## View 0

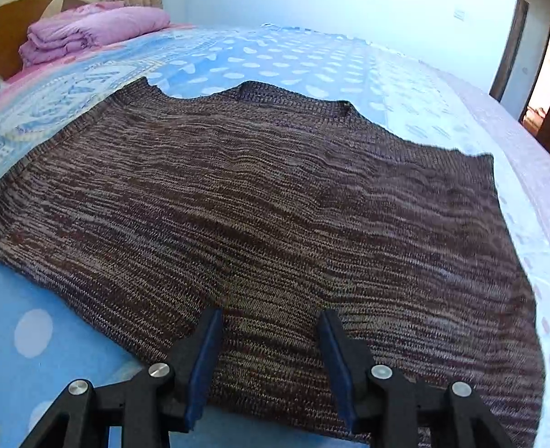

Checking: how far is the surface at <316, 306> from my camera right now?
121 millimetres.
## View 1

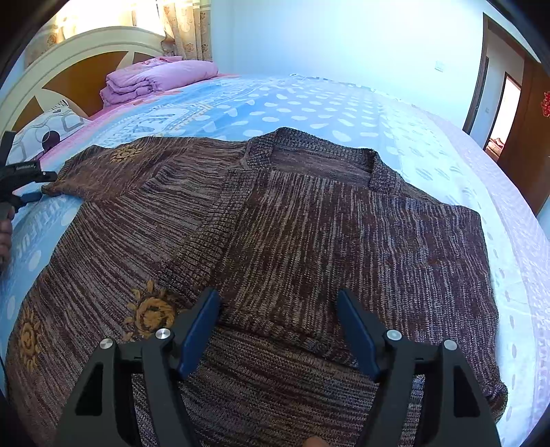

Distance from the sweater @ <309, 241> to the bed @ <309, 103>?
445 millimetres.
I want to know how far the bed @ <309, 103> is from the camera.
438 millimetres.
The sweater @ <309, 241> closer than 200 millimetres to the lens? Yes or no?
Yes.
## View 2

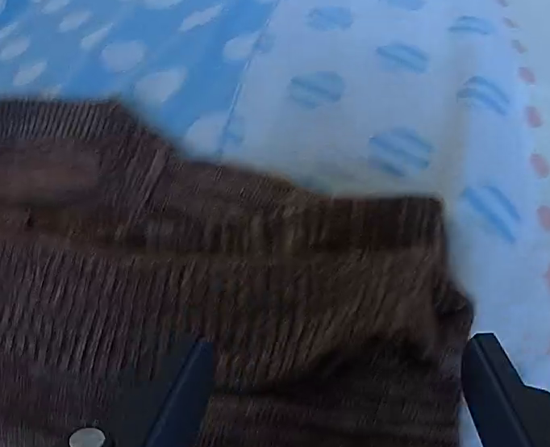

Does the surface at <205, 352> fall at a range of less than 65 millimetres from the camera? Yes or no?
No.
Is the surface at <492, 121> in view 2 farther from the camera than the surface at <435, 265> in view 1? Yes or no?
Yes.
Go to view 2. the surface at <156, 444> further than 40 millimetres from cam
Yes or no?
Yes.
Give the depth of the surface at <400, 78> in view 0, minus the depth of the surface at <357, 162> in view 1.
289 millimetres.
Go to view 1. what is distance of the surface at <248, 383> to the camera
82 millimetres.
